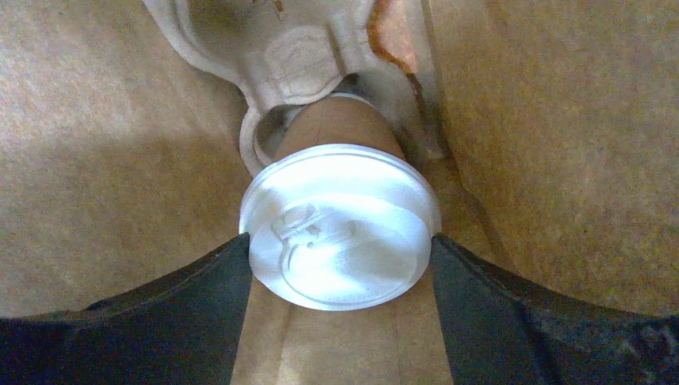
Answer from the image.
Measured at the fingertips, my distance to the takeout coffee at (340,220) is 2 cm.
